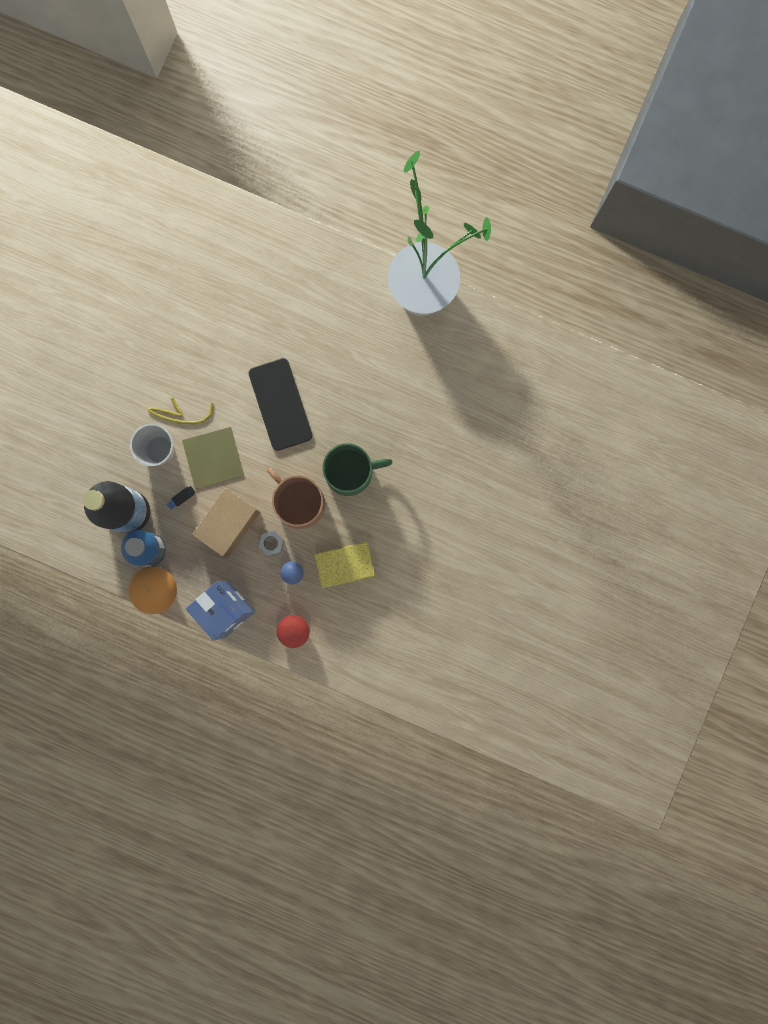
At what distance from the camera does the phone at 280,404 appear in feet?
8.0 ft
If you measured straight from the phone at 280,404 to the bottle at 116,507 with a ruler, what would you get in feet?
1.2 ft
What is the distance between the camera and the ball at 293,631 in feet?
7.7 ft
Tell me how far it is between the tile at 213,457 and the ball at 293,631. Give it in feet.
1.1 ft
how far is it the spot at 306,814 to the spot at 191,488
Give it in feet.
3.9 ft
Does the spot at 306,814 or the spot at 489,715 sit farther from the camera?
The spot at 306,814
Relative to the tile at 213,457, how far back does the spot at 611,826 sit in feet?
3.0 ft
